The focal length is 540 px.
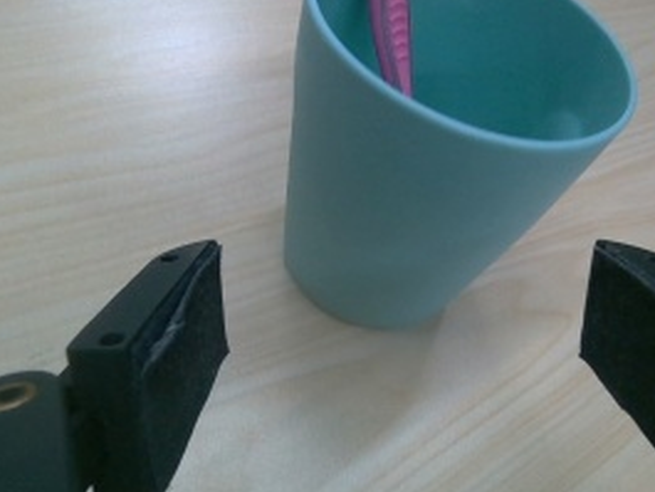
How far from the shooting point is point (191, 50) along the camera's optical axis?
256 mm

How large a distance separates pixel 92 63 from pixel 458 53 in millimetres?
159

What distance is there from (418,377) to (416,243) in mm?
66

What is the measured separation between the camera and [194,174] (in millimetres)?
213

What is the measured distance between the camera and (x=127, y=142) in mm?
216

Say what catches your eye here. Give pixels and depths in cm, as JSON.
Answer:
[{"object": "cup", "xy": [433, 152], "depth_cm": 11.0}, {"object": "toothbrush", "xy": [389, 8], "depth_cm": 14.8}]

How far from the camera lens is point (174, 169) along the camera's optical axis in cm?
21.2

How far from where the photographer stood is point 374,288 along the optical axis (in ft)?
0.54

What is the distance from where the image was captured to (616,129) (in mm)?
115

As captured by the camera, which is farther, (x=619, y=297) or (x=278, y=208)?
(x=278, y=208)

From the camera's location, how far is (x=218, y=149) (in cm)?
22.4

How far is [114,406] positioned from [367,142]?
0.07 m

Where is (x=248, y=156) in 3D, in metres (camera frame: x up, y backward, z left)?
(0.037, -0.225, 0.033)

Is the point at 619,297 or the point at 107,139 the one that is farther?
the point at 107,139

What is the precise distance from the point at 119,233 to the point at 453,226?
120 millimetres

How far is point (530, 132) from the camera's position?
170mm

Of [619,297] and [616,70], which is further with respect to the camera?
[616,70]

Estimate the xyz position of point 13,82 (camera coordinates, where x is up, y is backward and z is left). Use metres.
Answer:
(0.066, -0.221, 0.127)
